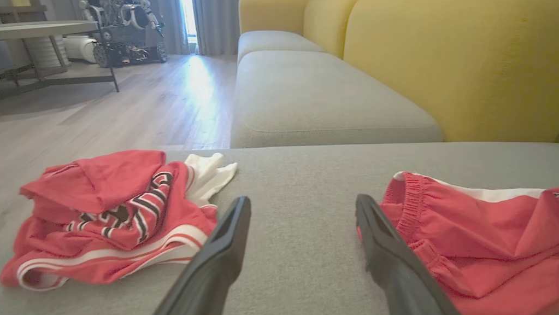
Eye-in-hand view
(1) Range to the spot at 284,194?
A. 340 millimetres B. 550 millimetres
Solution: A.
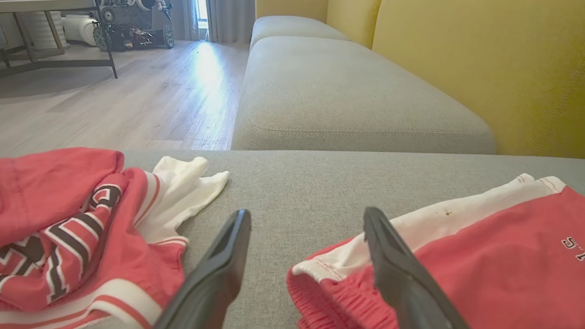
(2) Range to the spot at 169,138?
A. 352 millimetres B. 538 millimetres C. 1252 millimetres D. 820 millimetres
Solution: C.
